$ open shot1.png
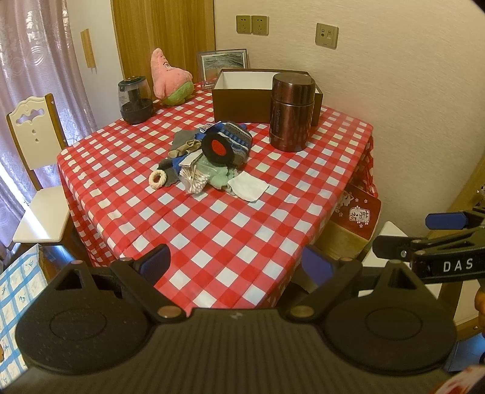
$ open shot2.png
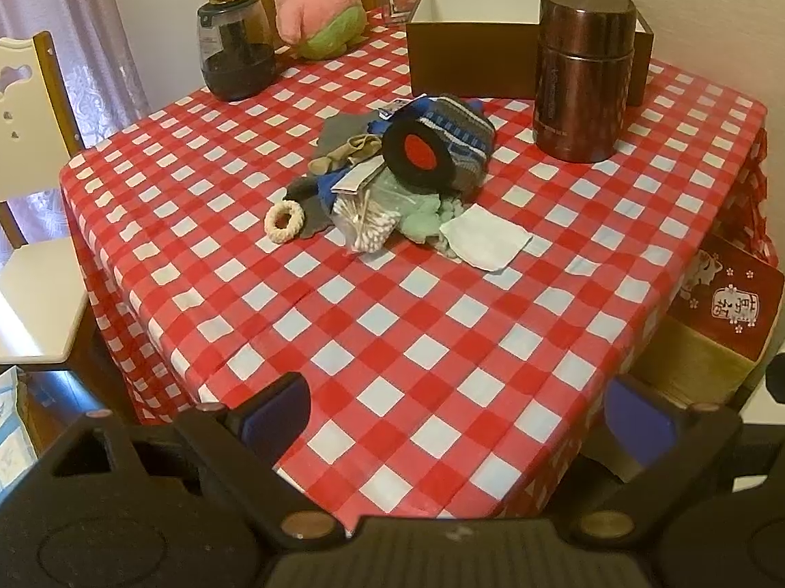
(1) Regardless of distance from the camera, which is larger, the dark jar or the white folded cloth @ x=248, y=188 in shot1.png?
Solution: the dark jar
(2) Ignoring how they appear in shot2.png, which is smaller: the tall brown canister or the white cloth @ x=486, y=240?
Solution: the white cloth
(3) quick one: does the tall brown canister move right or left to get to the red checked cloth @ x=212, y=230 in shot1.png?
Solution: left
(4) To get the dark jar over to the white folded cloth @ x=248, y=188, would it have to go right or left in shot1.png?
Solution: right
